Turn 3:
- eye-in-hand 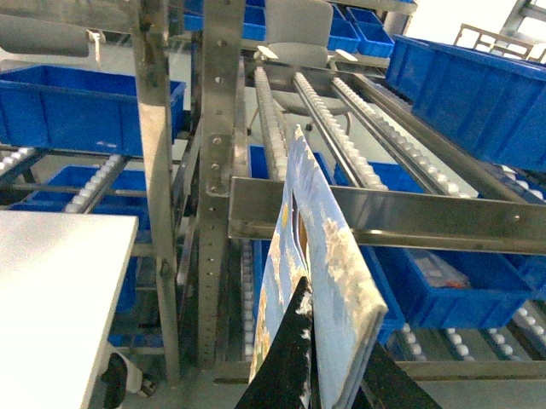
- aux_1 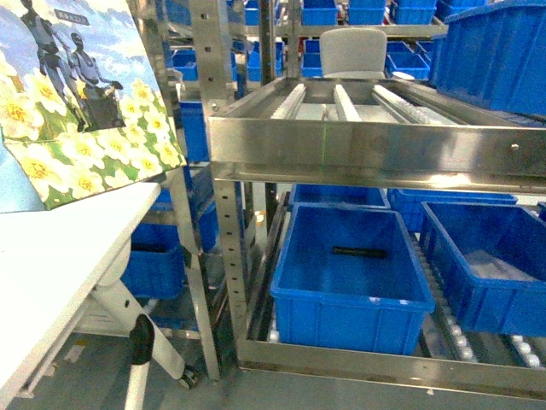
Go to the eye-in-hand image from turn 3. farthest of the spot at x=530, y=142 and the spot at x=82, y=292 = spot at x=530, y=142
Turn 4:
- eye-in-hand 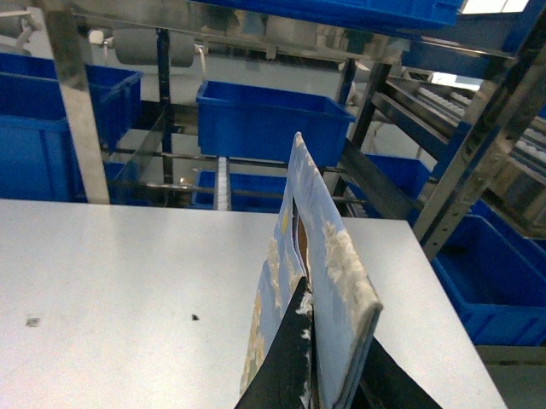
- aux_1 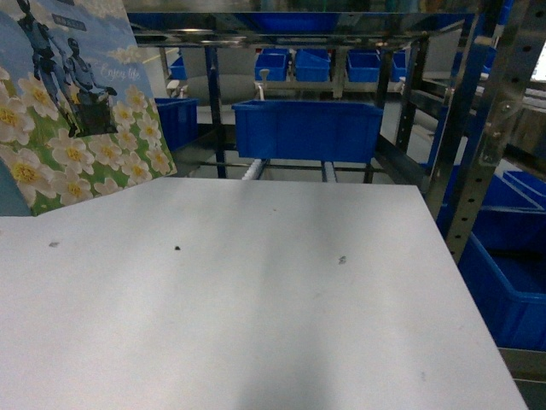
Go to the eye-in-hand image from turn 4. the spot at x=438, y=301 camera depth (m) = 0.580
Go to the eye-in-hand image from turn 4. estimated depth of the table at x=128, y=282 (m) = 0.508
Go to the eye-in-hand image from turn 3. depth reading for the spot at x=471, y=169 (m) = 0.654
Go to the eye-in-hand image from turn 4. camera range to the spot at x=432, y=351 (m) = 0.503
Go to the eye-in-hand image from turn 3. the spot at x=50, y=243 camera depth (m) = 0.501
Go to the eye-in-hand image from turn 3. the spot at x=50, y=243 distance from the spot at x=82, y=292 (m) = 0.114
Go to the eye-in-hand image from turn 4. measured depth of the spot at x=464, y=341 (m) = 0.525
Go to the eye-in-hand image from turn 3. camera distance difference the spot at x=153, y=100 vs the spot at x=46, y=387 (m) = 0.123
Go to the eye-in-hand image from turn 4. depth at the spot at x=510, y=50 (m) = 0.556
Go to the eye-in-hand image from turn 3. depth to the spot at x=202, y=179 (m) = 0.577
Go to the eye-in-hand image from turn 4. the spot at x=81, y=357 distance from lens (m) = 0.419
